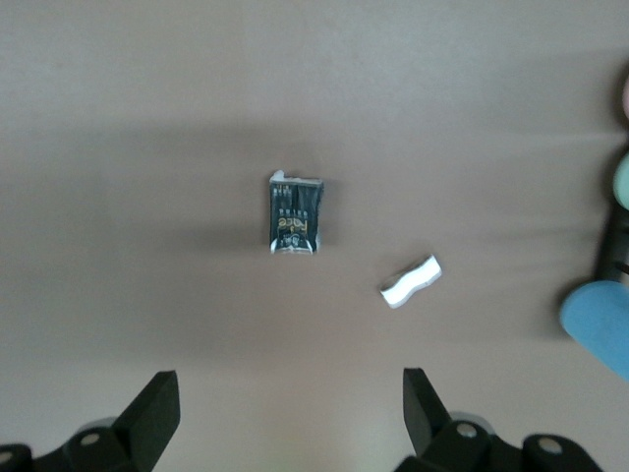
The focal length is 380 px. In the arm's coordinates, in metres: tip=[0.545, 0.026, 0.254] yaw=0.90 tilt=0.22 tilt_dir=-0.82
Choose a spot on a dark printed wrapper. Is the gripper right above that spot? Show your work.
Dark printed wrapper: at (296, 197)
Where the gripper would land: (310, 222)
Error right in the image: about -0.014 m
Error up in the image: about 0.026 m
Image right, in the arm's axes = (cos(yaw), sin(yaw)) = (cos(0.90), sin(0.90)) = (0.622, 0.783)
Image up, in the arm's axes = (-sin(yaw), cos(yaw)) = (-0.783, 0.622)
Move = error right * image right + error up * image up = -0.014 * (0.622, 0.783) + 0.026 * (-0.783, 0.622) = (-0.029, 0.005) m
Goal = tip + move = (0.545, 0.026) + (-0.029, 0.005) = (0.516, 0.031) m
Distance to move = sqrt((-0.029)^2 + 0.005^2) = 0.029 m
Lined up (within 0.02 m)? 0.029 >= 0.02, so no
